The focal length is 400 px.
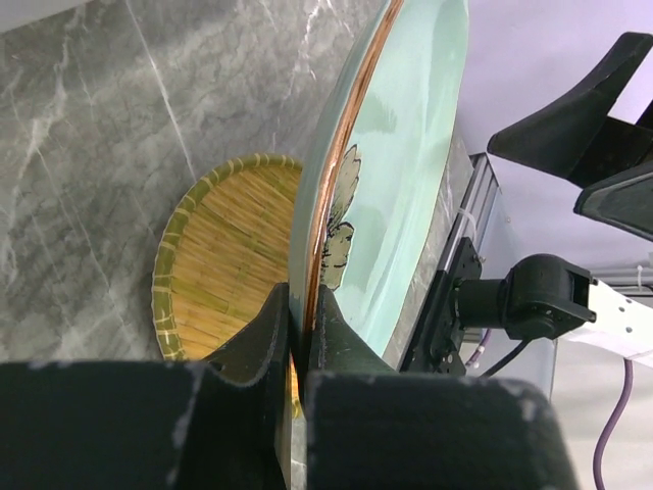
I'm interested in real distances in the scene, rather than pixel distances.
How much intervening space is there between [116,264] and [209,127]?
0.369ft

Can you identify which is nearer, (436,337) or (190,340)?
(190,340)

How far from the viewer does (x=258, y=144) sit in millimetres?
304

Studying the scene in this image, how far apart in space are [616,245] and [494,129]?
0.315m

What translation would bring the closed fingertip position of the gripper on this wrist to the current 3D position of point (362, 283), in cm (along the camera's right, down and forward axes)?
(2.5, 0.0, 4.9)

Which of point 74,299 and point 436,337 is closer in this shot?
point 74,299

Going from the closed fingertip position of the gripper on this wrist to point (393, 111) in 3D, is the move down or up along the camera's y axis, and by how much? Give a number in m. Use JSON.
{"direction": "up", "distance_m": 0.079}

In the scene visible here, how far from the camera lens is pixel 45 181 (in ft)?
0.647

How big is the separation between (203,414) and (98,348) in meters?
0.204

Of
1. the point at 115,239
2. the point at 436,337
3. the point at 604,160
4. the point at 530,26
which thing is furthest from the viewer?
the point at 530,26

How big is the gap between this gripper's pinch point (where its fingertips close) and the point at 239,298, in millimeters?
118

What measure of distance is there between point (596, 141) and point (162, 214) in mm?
297

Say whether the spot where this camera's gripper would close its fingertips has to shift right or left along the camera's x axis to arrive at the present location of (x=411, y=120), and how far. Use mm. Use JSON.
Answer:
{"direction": "right", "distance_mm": 50}

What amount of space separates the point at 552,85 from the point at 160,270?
58.9 cm

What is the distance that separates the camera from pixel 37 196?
194mm

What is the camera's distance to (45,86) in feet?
0.657

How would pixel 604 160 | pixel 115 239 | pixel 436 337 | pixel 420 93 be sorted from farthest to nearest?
pixel 436 337 → pixel 604 160 → pixel 115 239 → pixel 420 93

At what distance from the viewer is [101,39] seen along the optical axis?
0.731 feet

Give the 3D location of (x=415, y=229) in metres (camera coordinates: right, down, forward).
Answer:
(0.057, -0.012, 0.250)

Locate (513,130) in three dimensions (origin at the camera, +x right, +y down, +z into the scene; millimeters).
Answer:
(127, -79, 267)

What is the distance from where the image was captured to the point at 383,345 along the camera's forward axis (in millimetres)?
230

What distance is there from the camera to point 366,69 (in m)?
0.094

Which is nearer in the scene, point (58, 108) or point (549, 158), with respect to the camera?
point (58, 108)

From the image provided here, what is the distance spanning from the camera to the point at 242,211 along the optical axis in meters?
0.257

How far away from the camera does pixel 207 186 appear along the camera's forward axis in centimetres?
22.8

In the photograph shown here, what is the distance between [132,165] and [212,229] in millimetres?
58

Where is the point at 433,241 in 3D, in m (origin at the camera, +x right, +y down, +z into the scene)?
(0.138, -0.008, 0.512)
